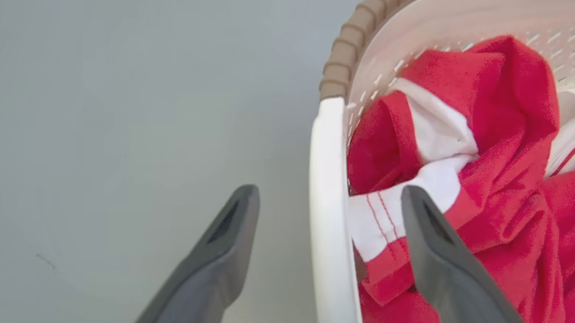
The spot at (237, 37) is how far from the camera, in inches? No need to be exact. 11
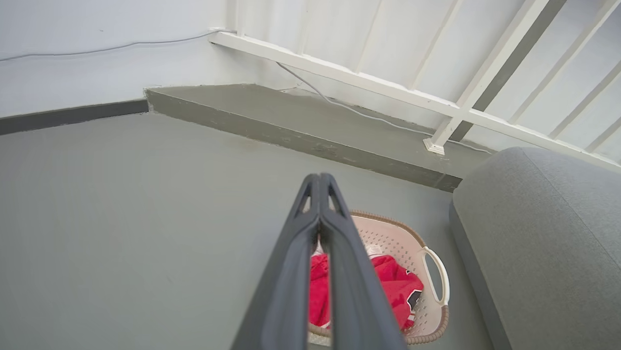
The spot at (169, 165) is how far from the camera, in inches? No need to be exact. 25
